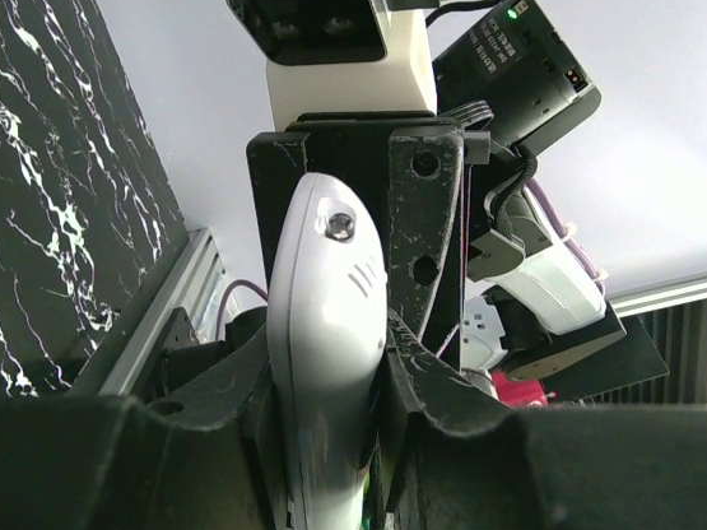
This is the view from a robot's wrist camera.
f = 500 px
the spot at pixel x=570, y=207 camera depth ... 30 inches
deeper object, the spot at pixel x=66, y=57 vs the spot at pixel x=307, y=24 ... the spot at pixel x=66, y=57
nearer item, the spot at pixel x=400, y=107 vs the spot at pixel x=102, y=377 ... the spot at pixel x=400, y=107
